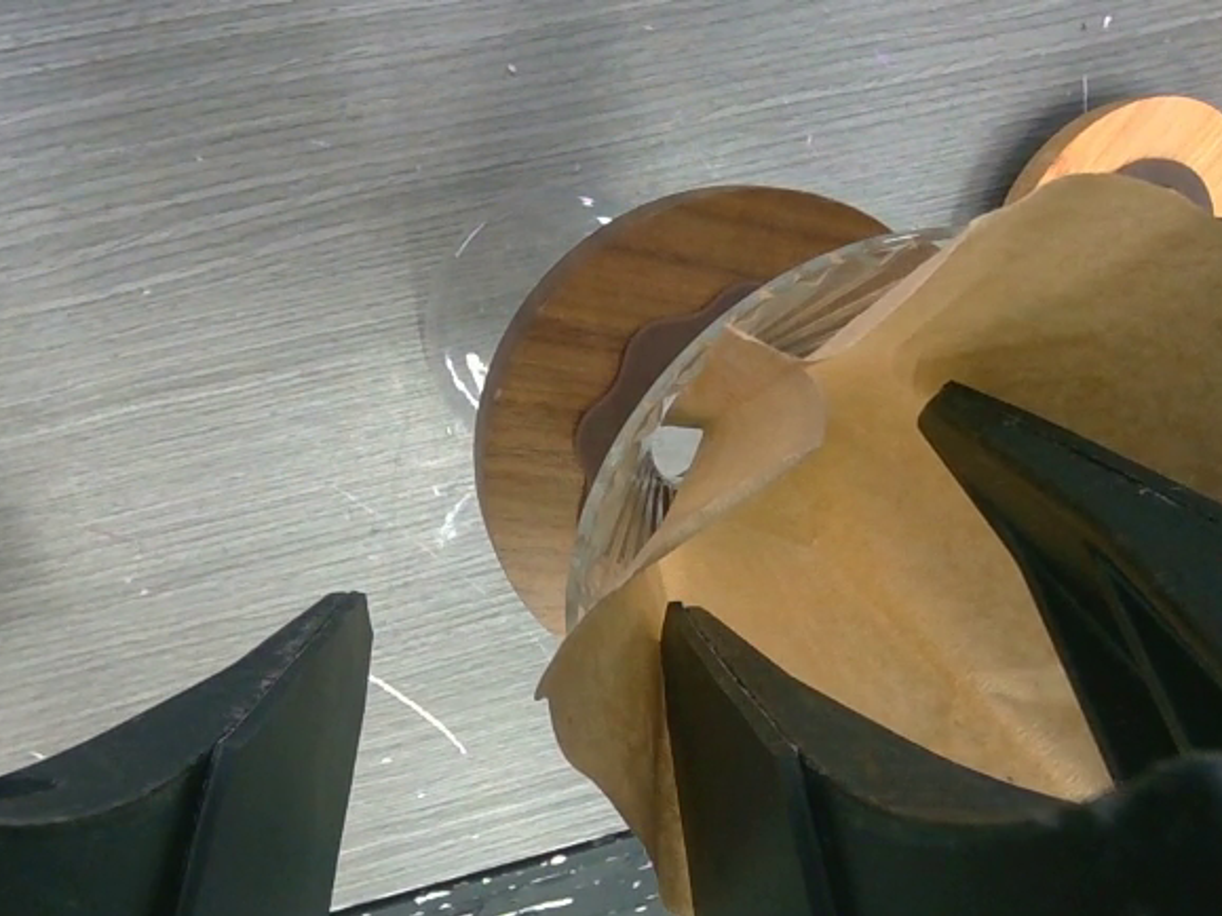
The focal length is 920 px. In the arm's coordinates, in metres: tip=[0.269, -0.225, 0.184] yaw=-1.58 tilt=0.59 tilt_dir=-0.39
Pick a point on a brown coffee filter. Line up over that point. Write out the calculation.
Brown coffee filter: at (1098, 307)
Going straight down, the gripper lands at: (508, 621)
Gap right in the picture ≈ 0.067 m
Gap up in the picture ≈ 0.053 m
Picture right, in the arm's axes = (cos(yaw), sin(yaw)) = (cos(-1.58), sin(-1.58)) = (-0.009, -1.000)
Picture up, in the arm's axes = (-sin(yaw), cos(yaw)) = (1.000, -0.009)
Move = gap right × picture right + gap up × picture up = 0.067 × (-0.009, -1.000) + 0.053 × (1.000, -0.009) = (0.052, -0.067) m
Goal = tip + move = (0.269, -0.225) + (0.052, -0.067) = (0.321, -0.292) m
Length of the move = √(0.052² + (-0.067)²) = 0.085 m
Lined up already (within 0.02 m)? 0.085 ≥ 0.02, so no
